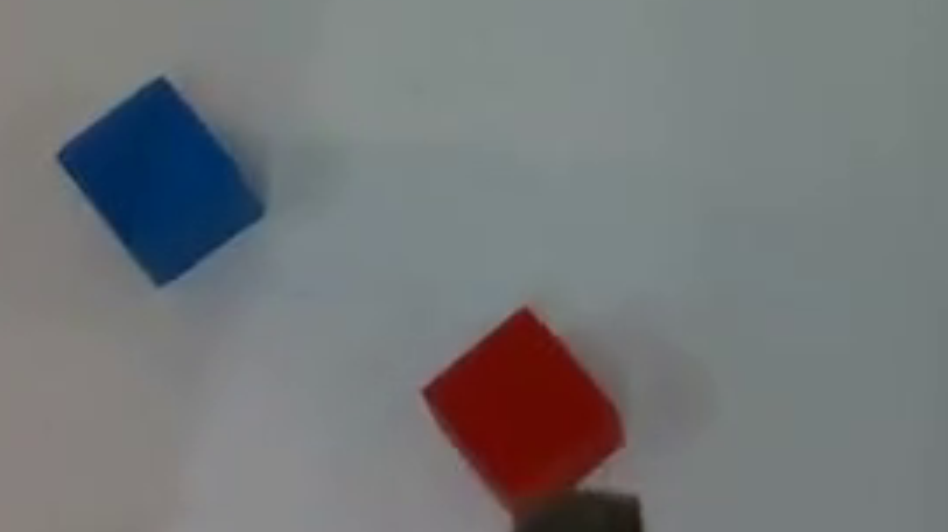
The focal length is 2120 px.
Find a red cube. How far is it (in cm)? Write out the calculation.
Pixel: (522, 400)
Edge pixels: (469, 460), (586, 366)
Span in pixels = sqrt((586 - 469)**2 + (460 - 366)**2) = 150 px
Physical span ~ 3.0 cm
Depth = focal length * physical span / span in pixels = 2120 * 3.0 / 150 = 42.4 cm
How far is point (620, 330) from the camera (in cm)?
47.1
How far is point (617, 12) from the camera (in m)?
0.506
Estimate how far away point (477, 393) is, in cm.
43.7
